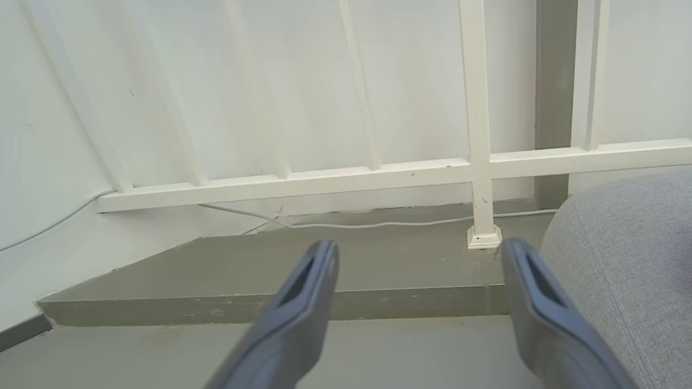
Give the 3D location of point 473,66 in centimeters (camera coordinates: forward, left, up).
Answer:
(67.2, -21.1, 21.2)

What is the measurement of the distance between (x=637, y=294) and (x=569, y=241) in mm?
122

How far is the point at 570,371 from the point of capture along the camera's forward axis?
0.212 ft

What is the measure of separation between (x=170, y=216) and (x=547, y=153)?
88.8cm

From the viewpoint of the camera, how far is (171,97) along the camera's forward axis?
0.860 metres

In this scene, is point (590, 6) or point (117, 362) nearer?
point (590, 6)

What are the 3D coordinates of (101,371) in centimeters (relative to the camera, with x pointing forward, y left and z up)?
(84.6, 47.9, -35.0)

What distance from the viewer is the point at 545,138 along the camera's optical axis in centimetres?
86.9

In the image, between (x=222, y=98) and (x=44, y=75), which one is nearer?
(x=44, y=75)

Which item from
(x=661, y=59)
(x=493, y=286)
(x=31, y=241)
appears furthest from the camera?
(x=31, y=241)

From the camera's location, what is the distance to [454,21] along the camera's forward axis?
86.8cm

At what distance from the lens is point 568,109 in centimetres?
82.9

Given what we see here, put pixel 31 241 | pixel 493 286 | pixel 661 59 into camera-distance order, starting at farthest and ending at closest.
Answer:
pixel 31 241 > pixel 661 59 > pixel 493 286

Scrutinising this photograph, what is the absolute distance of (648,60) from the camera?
0.792m

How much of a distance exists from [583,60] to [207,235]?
38.62 inches

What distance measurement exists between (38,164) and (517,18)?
1036 mm

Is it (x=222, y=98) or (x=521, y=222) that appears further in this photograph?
(x=222, y=98)

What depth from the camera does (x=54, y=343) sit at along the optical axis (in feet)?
3.168

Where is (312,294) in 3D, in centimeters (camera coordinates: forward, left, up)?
(8.8, 0.7, -2.1)

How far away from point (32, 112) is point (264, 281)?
56.0 cm

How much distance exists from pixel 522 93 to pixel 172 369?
0.931 metres

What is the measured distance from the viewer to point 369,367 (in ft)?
2.267

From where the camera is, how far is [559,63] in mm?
796
